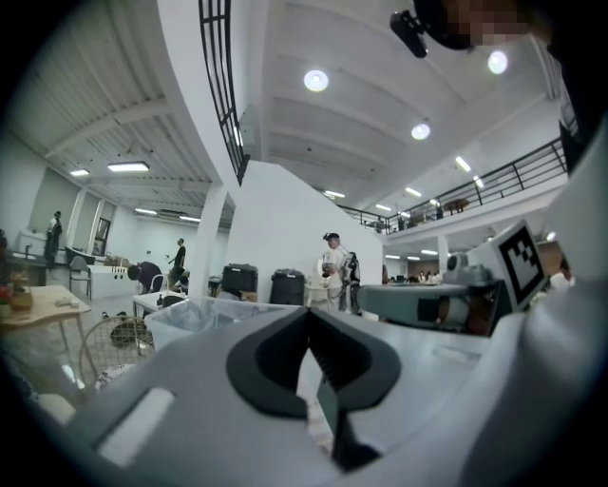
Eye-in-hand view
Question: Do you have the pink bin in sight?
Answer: No.

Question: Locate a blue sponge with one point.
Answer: I can't answer that: there isn't a blue sponge in the photo.

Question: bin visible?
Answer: Yes.

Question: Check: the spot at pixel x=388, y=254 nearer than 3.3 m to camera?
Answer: No.

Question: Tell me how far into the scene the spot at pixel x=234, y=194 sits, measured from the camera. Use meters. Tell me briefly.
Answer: 2.83 m from the camera.

